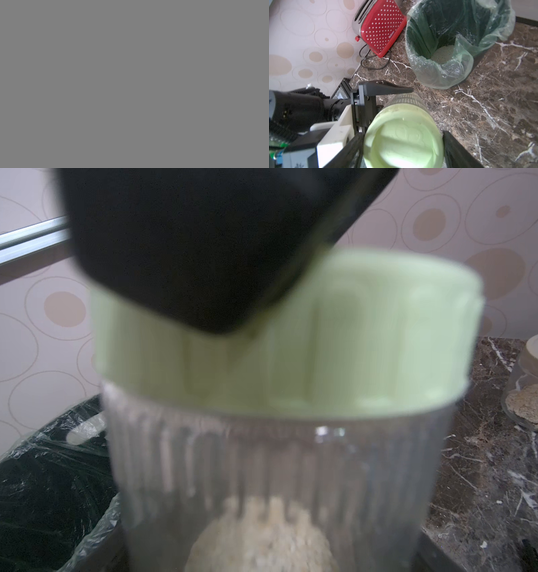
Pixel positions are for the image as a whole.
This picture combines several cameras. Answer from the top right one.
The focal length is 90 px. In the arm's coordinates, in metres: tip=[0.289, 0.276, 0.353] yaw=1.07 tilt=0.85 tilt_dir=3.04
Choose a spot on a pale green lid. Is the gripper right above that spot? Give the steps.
Pale green lid: pixel (402, 139)
Going straight down, the gripper lands at: (403, 137)
Gap right in the picture ~ 0.002 m
Gap up in the picture ~ -0.001 m
Picture right, in the arm's axes = (cos(yaw), sin(yaw)) = (cos(1.07), sin(1.07)) = (0.480, 0.877)
Picture up, in the arm's axes = (-sin(yaw), cos(yaw)) = (-0.877, 0.480)
Move = gap right * picture right + gap up * picture up = 0.002 * (0.480, 0.877) + (-0.001) * (-0.877, 0.480) = (0.002, 0.001) m
Target = tip + move = (0.289, 0.276) + (0.002, 0.001) = (0.291, 0.277) m
Length of the move = sqrt(0.002**2 + 0.001**2) = 0.002 m
Lined up (within 0.02 m)? 0.002 < 0.02, so yes
